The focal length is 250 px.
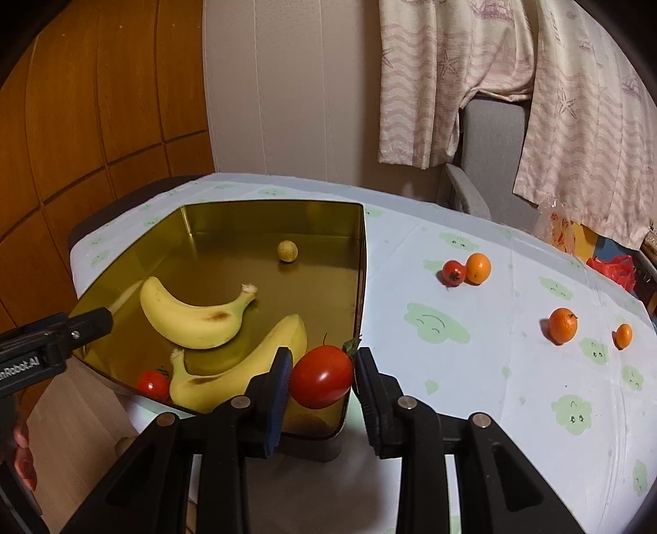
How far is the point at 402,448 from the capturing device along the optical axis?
0.063m

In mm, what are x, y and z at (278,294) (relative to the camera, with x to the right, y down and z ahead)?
(-45, 8, 253)

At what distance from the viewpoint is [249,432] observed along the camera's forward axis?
6.7 centimetres

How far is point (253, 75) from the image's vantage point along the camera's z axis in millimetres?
1026

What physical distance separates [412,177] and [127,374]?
1.332 metres

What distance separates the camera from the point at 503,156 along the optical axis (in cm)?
69.0

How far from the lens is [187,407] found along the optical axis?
0.443 ft

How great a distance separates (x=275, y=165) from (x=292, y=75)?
1.854 ft

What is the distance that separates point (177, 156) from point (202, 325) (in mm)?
1488

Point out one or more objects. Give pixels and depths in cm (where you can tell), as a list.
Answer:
- larger red tomato [322, 376]: 10.3 cm
- cloud-print tablecloth [472, 370]: 17.8 cm
- grey chair [489, 140]: 69.0 cm
- small red tomato [153, 385]: 14.4 cm
- gold tin [361, 263]
- small yellow-green fruit [286, 251]: 28.4 cm

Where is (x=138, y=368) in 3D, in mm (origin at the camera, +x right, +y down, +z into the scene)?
(-168, 74, 175)

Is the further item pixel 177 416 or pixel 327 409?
pixel 327 409

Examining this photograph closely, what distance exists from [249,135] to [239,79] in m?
0.388

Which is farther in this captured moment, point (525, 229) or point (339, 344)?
point (525, 229)

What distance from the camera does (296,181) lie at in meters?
0.568

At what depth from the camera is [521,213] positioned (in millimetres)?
746

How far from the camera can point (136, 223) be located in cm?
46.9
